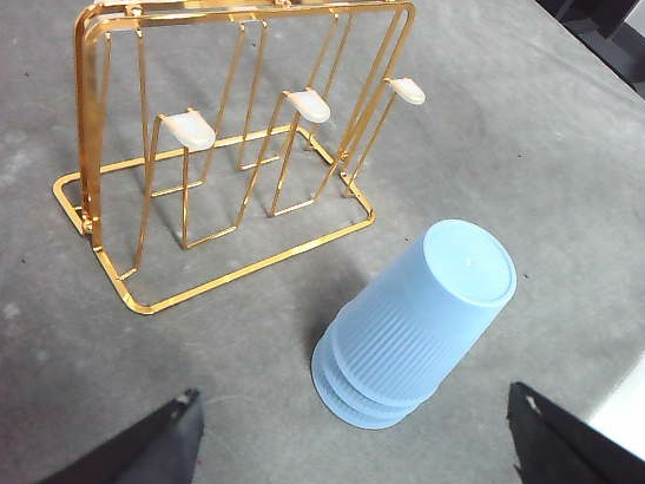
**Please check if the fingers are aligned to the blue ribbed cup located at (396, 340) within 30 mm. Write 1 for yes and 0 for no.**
0

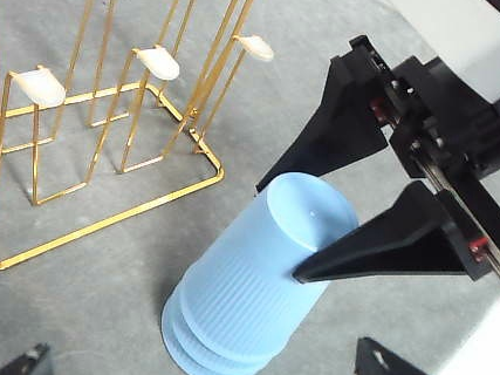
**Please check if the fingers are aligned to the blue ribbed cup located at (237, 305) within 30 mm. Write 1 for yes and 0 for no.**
0

